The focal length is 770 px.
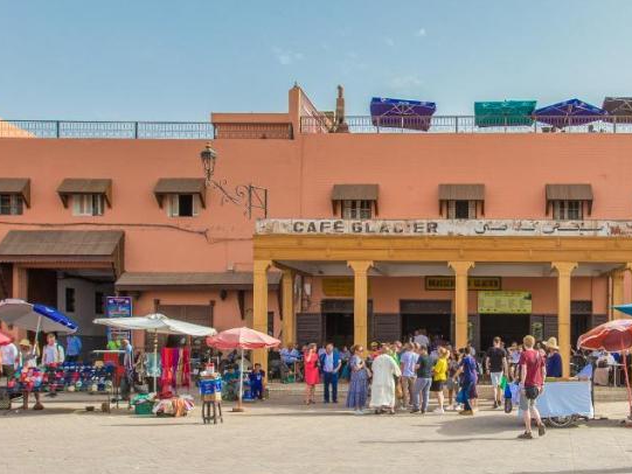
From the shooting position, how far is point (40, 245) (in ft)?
90.9

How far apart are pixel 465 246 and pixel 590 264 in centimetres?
463

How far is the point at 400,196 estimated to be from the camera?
27.1m

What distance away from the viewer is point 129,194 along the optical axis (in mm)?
28537

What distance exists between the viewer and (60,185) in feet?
93.5

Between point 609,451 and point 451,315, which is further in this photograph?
point 451,315

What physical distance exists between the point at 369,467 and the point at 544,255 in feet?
38.8

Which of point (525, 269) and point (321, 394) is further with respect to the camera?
point (525, 269)

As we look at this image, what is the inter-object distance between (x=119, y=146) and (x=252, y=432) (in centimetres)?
1756

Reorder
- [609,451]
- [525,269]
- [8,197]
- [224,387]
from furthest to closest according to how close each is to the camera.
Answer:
1. [8,197]
2. [525,269]
3. [224,387]
4. [609,451]

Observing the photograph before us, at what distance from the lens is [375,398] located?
16.2 metres

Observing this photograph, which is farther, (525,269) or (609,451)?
(525,269)

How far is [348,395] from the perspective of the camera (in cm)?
1705

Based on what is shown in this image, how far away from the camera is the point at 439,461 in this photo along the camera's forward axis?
9.86m

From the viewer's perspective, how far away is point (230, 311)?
89.3 ft

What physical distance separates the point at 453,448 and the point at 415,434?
69.1 inches

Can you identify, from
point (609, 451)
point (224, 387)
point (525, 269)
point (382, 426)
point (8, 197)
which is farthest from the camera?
point (8, 197)

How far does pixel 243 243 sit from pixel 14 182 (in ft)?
26.0

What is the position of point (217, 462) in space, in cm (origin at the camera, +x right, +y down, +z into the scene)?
(-123, 296, 1034)

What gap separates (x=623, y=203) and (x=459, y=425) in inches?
583

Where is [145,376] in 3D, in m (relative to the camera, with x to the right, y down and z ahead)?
(-4.16, 3.55, 20.42)

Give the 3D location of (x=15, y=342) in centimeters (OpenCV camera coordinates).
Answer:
(-888, 327, 2537)

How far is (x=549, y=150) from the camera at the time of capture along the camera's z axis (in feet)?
86.2
